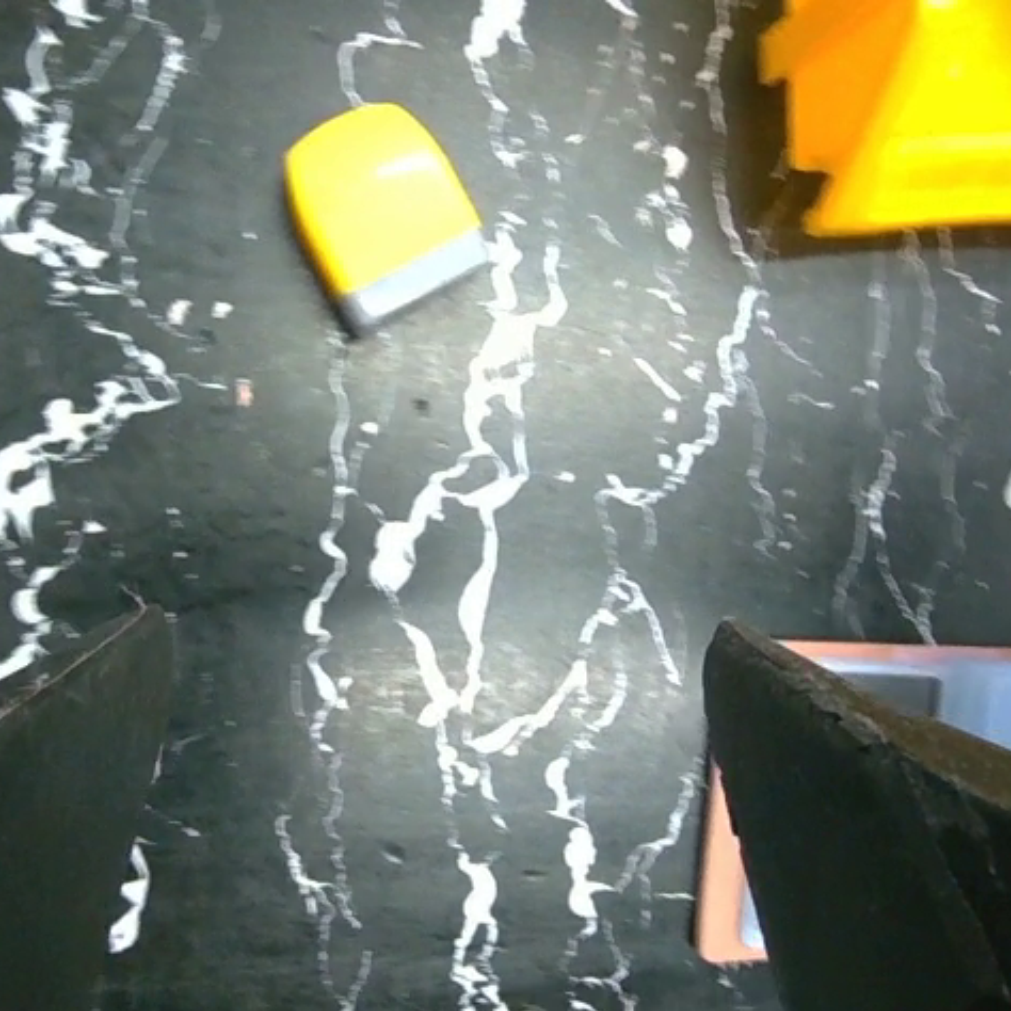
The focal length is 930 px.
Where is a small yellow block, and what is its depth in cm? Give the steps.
Location: (384, 212)
Endpoints: (329, 122), (428, 294)
Size in pixels = sqrt((428 - 329)**2 + (294 - 122)**2) = 198 px
Actual size ~ 5.2 cm
Depth = focal length * actual size / size in pixels = 930 * 5.2 / 198 = 24.4 cm
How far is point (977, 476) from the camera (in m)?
0.30
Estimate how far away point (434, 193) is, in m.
0.25
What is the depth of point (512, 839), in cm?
28.5
